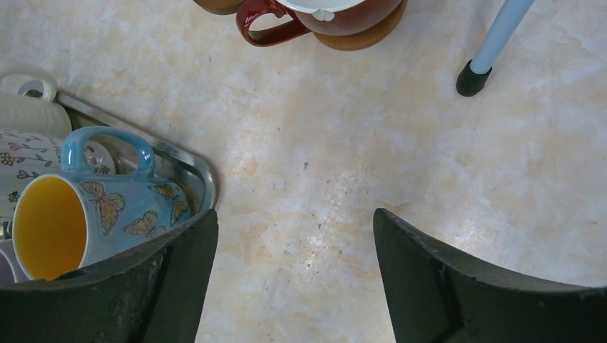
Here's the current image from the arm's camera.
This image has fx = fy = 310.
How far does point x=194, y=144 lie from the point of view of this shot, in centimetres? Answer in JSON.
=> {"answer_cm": 32.8}
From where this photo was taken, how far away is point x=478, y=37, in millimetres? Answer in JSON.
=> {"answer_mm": 240}
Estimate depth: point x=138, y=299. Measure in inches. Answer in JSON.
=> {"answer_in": 2.9}
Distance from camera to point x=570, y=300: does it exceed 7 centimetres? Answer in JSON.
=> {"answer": false}
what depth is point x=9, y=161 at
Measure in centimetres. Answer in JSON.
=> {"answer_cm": 26.2}
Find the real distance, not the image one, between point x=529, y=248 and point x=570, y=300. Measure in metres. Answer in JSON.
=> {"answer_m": 0.224}
